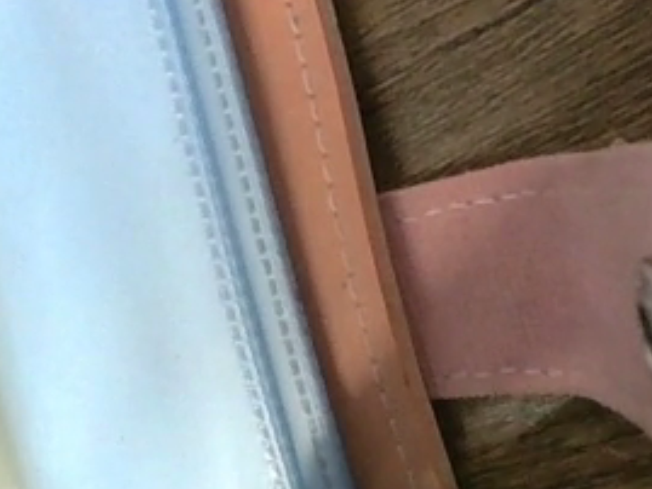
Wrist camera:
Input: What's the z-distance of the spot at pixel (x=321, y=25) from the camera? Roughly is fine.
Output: 4 inches
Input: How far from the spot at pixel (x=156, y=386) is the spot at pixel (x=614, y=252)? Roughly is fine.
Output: 2 inches
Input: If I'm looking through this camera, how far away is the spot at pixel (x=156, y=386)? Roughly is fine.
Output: 4 inches
